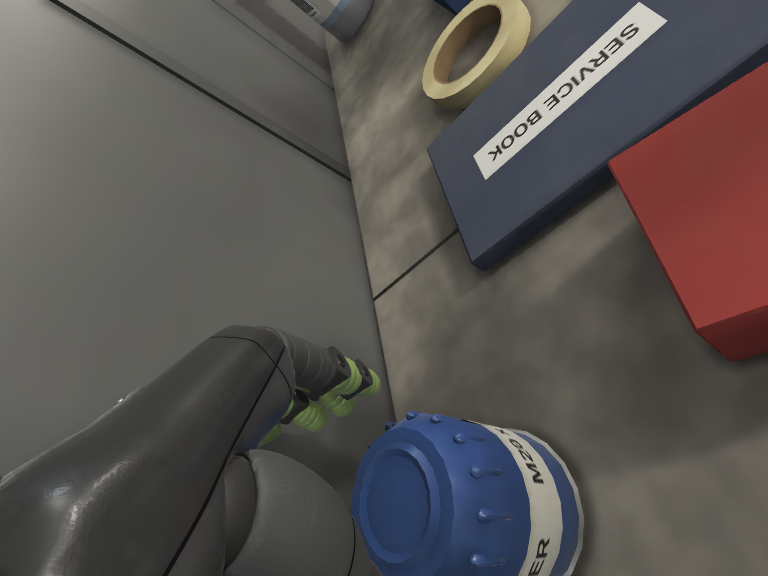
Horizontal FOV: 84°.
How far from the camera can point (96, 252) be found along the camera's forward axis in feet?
0.77

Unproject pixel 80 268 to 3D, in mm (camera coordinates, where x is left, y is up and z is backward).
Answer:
(160, 10, -224)

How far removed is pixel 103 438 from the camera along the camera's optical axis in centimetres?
7.8

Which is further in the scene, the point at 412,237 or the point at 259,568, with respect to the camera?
the point at 412,237

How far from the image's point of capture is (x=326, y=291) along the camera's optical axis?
35.2cm

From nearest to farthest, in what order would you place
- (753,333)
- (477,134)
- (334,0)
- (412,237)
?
(753,333), (477,134), (412,237), (334,0)

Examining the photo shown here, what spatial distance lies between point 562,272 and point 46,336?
0.27m

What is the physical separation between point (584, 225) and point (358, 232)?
0.795 feet

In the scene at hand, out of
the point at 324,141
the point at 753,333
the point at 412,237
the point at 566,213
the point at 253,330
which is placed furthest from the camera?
the point at 324,141

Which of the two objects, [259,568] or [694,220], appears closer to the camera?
[259,568]

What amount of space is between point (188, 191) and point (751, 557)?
1.181 feet

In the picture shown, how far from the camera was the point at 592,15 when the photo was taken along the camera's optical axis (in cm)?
28.0

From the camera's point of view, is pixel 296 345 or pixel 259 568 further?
pixel 296 345

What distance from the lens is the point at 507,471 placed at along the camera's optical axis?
0.17m

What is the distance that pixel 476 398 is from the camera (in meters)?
0.27

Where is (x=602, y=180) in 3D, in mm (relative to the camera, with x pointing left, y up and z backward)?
(-127, 62, -247)

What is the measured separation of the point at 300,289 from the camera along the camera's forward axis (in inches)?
13.07

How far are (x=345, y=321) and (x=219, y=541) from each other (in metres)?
0.27

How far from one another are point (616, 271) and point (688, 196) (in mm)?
68

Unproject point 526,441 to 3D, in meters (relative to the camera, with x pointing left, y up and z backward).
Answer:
(-0.070, -0.076, -0.209)

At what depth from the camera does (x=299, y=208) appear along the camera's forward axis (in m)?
0.40

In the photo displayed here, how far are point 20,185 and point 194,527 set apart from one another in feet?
0.80

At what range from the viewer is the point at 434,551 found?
15.5cm
